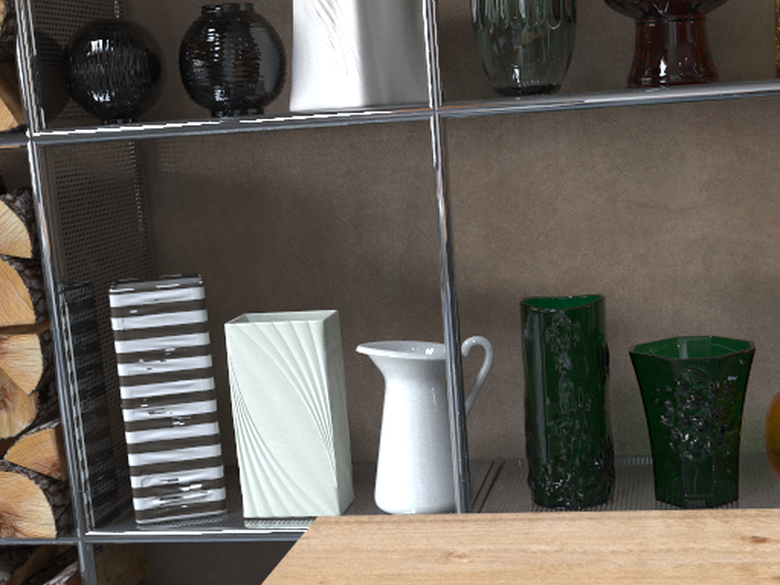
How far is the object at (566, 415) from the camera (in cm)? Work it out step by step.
Endpoints: (561, 297), (573, 509)
Real size ≈ 30.5 cm
Size in the image = sqrt((573 - 561)^2 + (509 - 297)^2) = 212 px
Focal length ≈ 1350 px
Distance from the camera = focal length * real size / size in the image = 1350 * 30.5 / 212 = 194.2 cm
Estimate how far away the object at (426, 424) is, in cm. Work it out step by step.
Endpoints: (425, 341), (425, 513)
Real size ≈ 25.1 cm
Size in the image = 513 - 341 = 172 px
Distance from the camera = focal length * real size / size in the image = 1350 * 25.1 / 172 = 197.0 cm
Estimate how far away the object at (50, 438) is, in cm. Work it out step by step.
Endpoints: (5, 457), (113, 456)
Real size ≈ 16.7 cm
Size in the image = sqrt((113 - 5)^2 + (457 - 456)^2) = 108 px
Distance from the camera = focal length * real size / size in the image = 1350 * 16.7 / 108 = 208.8 cm
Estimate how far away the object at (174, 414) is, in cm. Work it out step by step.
Endpoints: (155, 279), (184, 520)
Real size ≈ 36.2 cm
Size in the image = sqrt((184 - 155)^2 + (520 - 279)^2) = 243 px
Distance from the camera = focal length * real size / size in the image = 1350 * 36.2 / 243 = 201.1 cm
